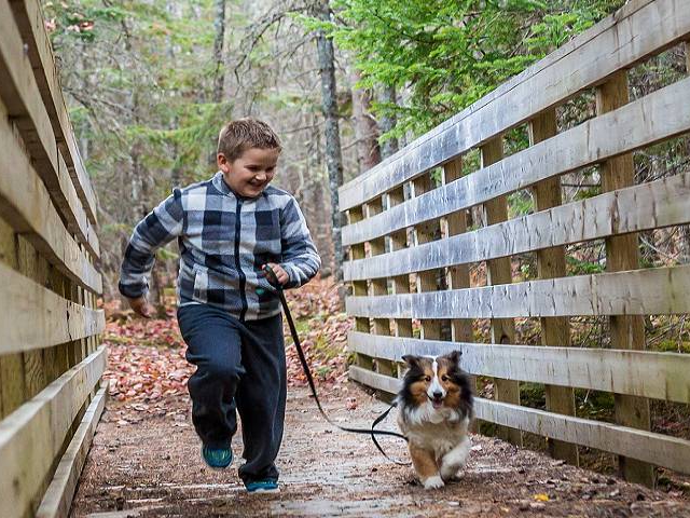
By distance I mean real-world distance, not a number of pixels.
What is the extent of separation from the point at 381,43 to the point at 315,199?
61.7 feet

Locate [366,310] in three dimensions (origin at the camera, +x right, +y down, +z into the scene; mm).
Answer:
(169, 393, 10037)

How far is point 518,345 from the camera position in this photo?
249 inches

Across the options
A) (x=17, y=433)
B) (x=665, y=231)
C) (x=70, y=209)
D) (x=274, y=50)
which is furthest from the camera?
(x=274, y=50)

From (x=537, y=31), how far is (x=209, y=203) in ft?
9.55

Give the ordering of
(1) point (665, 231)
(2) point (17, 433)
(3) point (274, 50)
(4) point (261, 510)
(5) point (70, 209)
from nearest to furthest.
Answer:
(2) point (17, 433)
(4) point (261, 510)
(5) point (70, 209)
(1) point (665, 231)
(3) point (274, 50)

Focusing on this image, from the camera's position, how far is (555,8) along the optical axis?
27.8 feet

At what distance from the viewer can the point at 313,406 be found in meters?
10.3

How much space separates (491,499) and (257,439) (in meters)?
1.05

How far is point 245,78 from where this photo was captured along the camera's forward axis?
2182 cm

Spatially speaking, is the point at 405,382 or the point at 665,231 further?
the point at 665,231

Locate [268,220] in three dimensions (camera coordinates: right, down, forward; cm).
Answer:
(-32, -17, 573)

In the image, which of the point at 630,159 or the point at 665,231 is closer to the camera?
the point at 630,159

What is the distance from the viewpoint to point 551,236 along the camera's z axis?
5586mm

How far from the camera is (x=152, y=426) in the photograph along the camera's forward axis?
976 centimetres

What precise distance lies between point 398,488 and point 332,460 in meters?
1.22

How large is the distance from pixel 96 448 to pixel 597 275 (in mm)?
3743

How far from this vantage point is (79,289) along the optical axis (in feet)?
23.5

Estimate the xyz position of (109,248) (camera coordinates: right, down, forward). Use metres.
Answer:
(-3.81, -0.17, 22.07)

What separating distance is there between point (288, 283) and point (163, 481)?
1.19m

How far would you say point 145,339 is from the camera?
1780 cm

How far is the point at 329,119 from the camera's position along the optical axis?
632 inches
